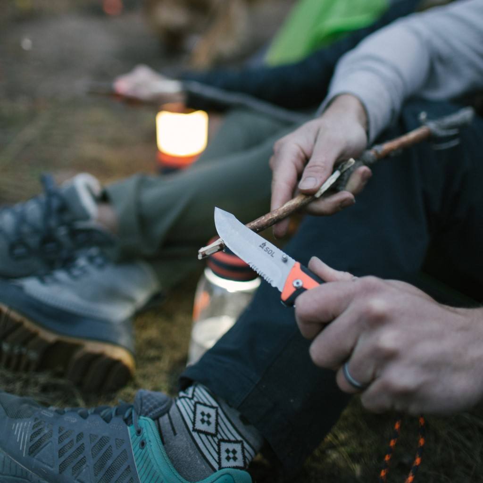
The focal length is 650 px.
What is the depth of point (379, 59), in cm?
75.9
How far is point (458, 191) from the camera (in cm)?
72.1
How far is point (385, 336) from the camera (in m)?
0.505
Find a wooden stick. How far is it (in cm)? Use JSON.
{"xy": [366, 158], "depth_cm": 64.0}
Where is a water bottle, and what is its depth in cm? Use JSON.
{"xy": [220, 300], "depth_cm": 93.6}
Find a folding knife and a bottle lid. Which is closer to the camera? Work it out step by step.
Folding knife: pixel (265, 258), depth ≈ 55.4 cm
Bottle lid: pixel (229, 265), depth ≈ 81.5 cm
Comparison: 55.4 < 81.5
Closer: folding knife
